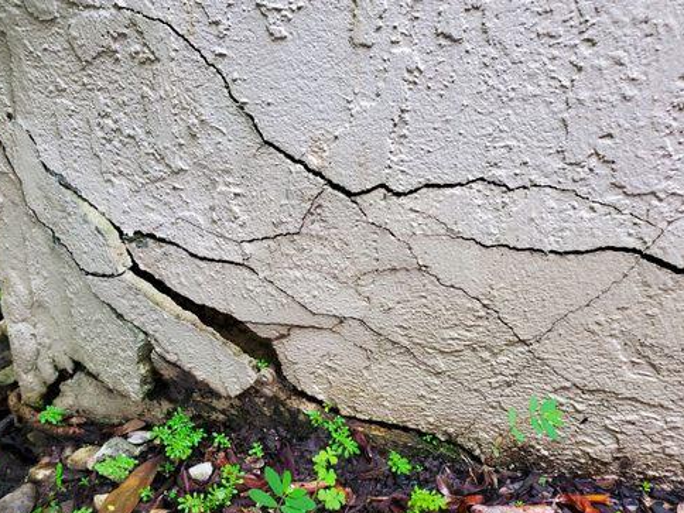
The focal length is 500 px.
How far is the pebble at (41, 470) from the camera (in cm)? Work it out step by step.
Opposite edges: (27, 473), (55, 473)
Physical size ≈ 2.5 cm
Size in pixels = 55 - 27 = 28 px
Depth = focal length * physical size / size in pixels = 500 * 2.5 / 28 = 44.6 cm
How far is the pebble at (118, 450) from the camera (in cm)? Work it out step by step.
Opposite edges: (87, 464), (144, 449)
Physical size ≈ 5.2 cm
Size in pixels = sqrt((144 - 87)^2 + (464 - 449)^2) = 59 px
Depth = focal length * physical size / size in pixels = 500 * 5.2 / 59 = 44.1 cm
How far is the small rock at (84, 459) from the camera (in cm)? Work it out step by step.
Opposite edges: (66, 457), (95, 457)
Physical size ≈ 2.6 cm
Size in pixels = 95 - 66 = 29 px
Depth = focal length * physical size / size in pixels = 500 * 2.6 / 29 = 44.8 cm
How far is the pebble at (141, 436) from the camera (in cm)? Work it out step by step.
Opposite edges: (126, 439), (153, 435)
Physical size ≈ 2.4 cm
Size in pixels = sqrt((153 - 126)^2 + (439 - 435)^2) = 27 px
Depth = focal length * physical size / size in pixels = 500 * 2.4 / 27 = 44.4 cm
